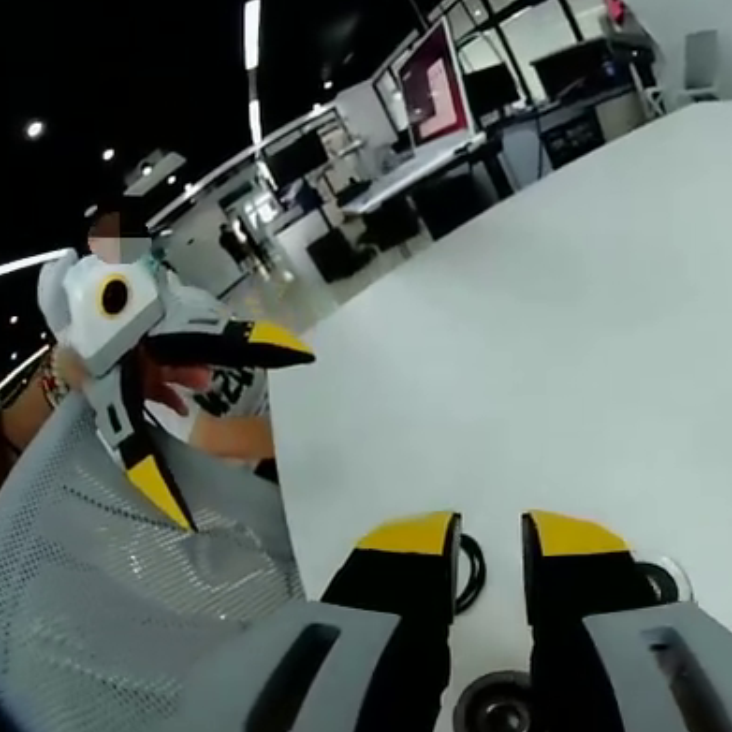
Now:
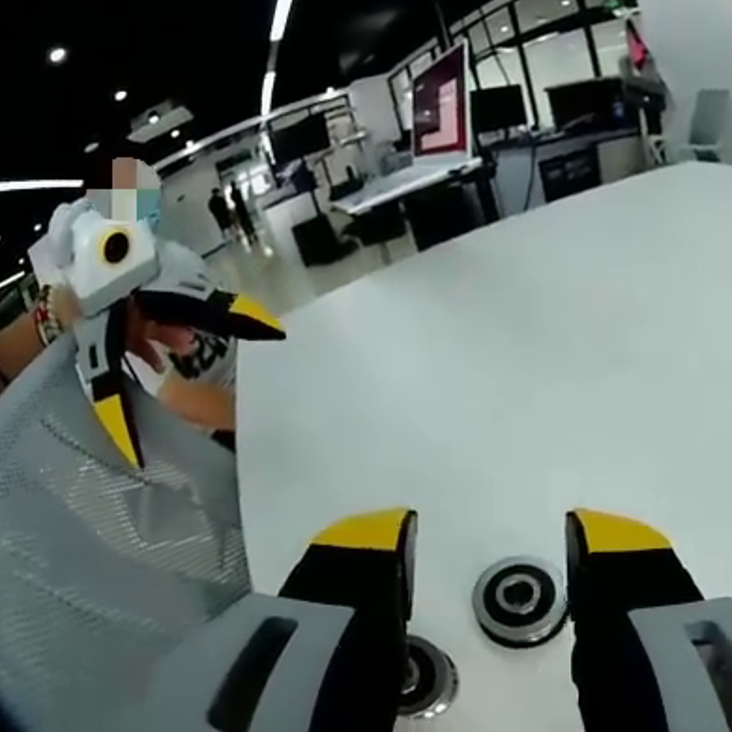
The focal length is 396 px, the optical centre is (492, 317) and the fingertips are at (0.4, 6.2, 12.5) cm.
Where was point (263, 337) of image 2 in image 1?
[291, 363]
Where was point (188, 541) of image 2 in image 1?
[247, 580]
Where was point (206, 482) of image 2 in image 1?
[256, 519]
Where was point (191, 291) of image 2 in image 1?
[204, 326]
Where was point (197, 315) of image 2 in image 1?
[215, 351]
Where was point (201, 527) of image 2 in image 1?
[259, 562]
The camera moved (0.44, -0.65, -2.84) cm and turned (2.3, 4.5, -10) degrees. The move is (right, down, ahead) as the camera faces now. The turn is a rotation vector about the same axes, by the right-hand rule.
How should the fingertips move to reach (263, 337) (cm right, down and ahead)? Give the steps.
Match in image 1: (291, 363)
Lens distortion: too large to triangulate
Estimated depth: about 25.2 cm
Right of the camera: about -16.6 cm
Down from the camera: about 1.4 cm
Offset = (right, down, depth) - fingertips = (-16.6, 1.4, 25.2) - (0.4, 6.2, 12.5) = (-17.0, -4.8, 12.7) cm
If I closed now, would that point be between the fingertips? no
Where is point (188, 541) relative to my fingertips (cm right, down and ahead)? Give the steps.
Match in image 1: (247, 580)
Lens distortion: too large to triangulate
Estimated depth: about 17.6 cm
Right of the camera: about -20.6 cm
Down from the camera: about 15.2 cm
Offset = (right, down, depth) - fingertips = (-20.6, 15.2, 17.6) - (0.4, 6.2, 12.5) = (-21.0, 9.0, 5.1) cm
If I closed now, would that point be between the fingertips? no
